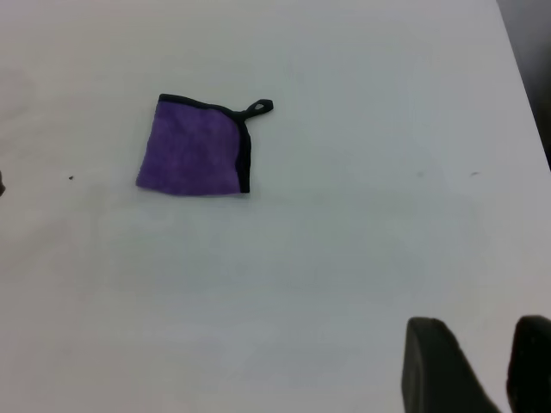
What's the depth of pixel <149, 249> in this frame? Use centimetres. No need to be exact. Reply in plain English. About 52 cm.
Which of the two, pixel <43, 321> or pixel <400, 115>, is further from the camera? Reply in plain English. Pixel <400, 115> sits farther back.
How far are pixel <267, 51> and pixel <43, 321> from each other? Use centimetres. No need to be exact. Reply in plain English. Estimated: 40 cm.
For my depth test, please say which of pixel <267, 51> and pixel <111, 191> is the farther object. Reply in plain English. Pixel <267, 51> is further away.
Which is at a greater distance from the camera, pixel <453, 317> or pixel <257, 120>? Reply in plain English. It's pixel <257, 120>.
